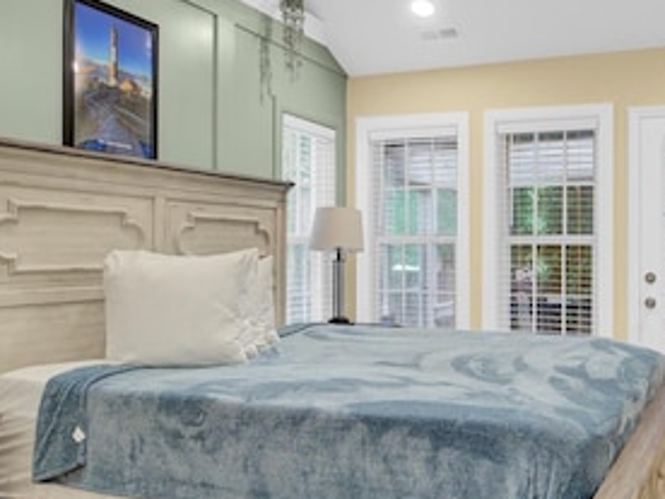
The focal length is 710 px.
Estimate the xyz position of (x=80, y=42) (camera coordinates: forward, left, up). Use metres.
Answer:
(3.15, 0.99, 0.84)

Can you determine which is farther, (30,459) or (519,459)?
(30,459)

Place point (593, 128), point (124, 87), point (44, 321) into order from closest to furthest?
1. point (44, 321)
2. point (124, 87)
3. point (593, 128)

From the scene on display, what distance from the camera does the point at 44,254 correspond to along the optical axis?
2.81 metres

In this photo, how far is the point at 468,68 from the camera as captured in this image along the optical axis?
475 cm

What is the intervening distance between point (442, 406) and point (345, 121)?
144 inches

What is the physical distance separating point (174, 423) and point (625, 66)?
3556mm

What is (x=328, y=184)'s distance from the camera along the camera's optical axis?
502 cm

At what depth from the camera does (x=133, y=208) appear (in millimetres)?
3186

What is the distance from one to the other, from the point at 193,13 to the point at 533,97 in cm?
213

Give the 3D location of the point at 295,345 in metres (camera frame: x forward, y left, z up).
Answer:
(3.07, 0.14, -0.41)

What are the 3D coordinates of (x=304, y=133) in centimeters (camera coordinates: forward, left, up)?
(473, 14, 74)

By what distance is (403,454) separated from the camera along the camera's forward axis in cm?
167

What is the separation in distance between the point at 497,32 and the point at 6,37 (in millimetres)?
2741

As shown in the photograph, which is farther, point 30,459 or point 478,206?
point 478,206

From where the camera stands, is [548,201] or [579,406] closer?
[579,406]

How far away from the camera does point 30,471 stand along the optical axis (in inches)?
90.4

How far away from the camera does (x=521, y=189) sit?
4.63 m

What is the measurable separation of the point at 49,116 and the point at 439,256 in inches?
106

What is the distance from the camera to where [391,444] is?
1690mm

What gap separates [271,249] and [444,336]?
1.25 meters

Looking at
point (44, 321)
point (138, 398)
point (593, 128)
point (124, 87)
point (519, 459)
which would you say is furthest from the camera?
point (593, 128)

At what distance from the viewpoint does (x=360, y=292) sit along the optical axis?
5.11 m
